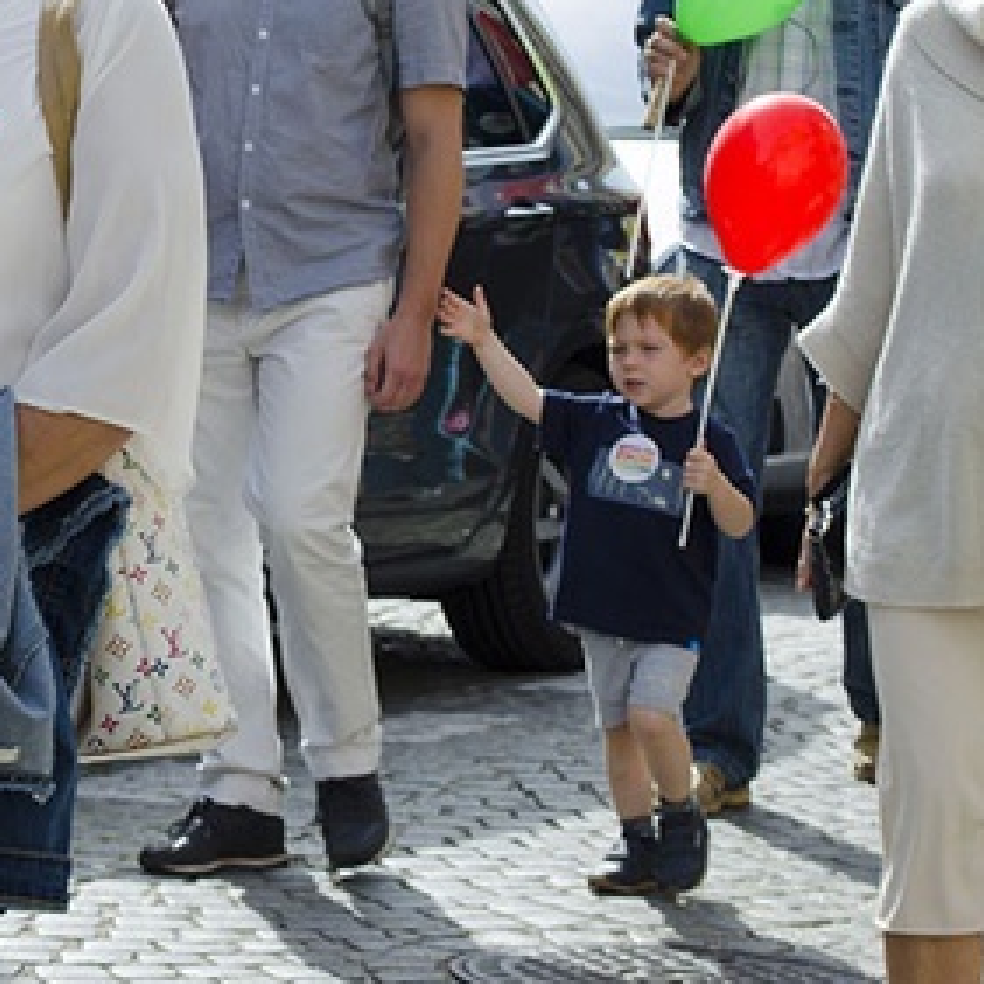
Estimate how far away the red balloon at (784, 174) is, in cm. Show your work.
Endpoints: (767, 94), (766, 274)
Physical size ≈ 35.2 cm
Apparent size = √((767 - 766)² + (274 - 94)²) = 180 px
Focal length ≈ 4060 px
Distance from the camera = focal length × physical size / apparent size = 4060 × 35.2 / 180 = 794.0 cm
